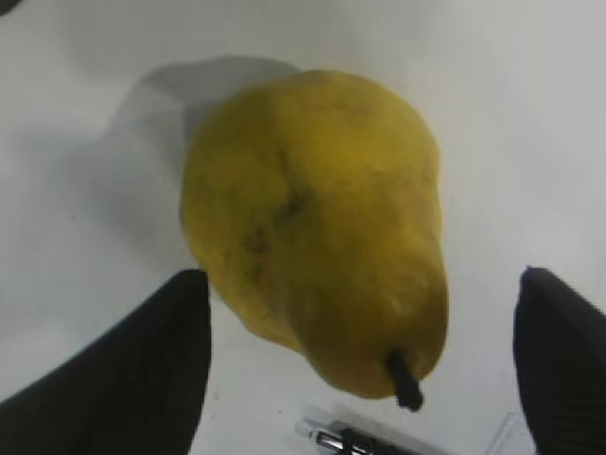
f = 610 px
Operator: Distance and direction, both horizontal and vertical, from the gripper's aim to the yellow pear? Round it. Write numbers in words.
Robot: left by one centimetre, then up by two centimetres
